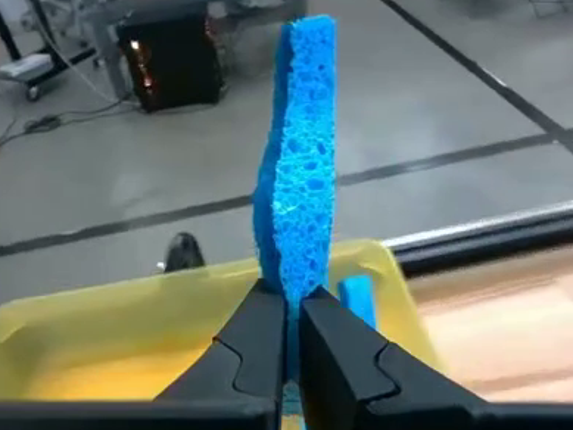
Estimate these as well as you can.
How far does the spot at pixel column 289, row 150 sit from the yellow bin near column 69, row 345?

~0.26 metres

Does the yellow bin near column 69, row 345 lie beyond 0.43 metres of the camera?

nope

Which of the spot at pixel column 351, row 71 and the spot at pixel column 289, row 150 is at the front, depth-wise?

the spot at pixel column 289, row 150

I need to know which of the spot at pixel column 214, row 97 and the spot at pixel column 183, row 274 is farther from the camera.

the spot at pixel column 214, row 97

